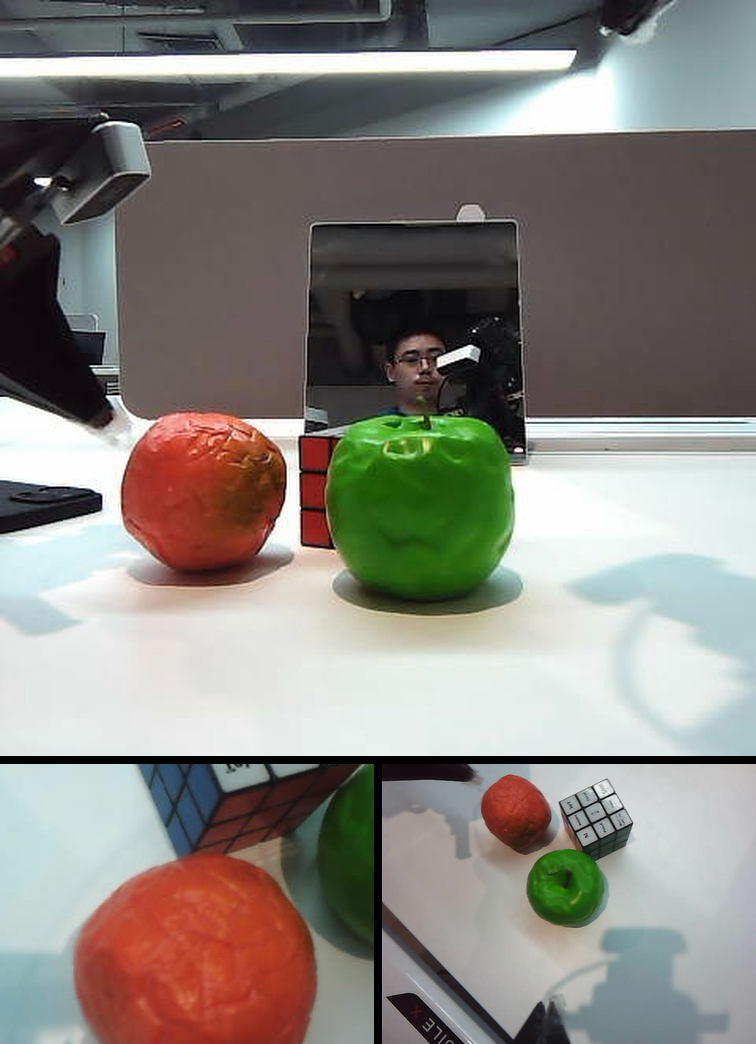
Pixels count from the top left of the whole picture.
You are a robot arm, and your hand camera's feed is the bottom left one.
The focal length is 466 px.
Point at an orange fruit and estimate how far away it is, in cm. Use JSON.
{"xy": [196, 972], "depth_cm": 11.2}
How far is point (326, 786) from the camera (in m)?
0.167
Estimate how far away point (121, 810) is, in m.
0.197
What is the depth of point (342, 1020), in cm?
19.1
